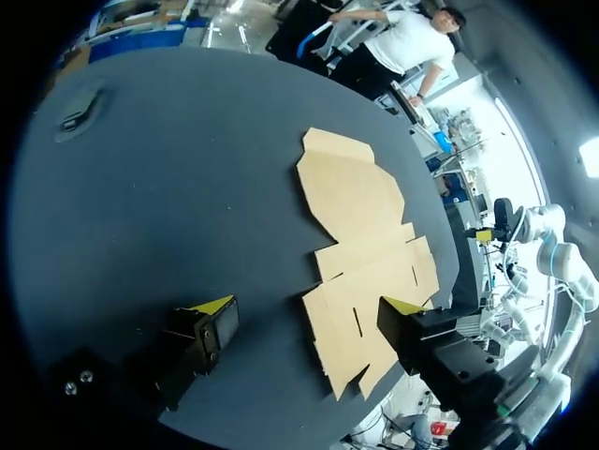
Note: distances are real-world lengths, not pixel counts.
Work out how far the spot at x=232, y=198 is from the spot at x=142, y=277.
117mm
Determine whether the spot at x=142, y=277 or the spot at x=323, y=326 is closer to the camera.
the spot at x=142, y=277
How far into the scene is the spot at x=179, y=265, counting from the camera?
140mm
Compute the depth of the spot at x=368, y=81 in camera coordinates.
1055mm
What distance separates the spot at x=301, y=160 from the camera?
250mm
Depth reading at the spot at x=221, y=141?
196mm
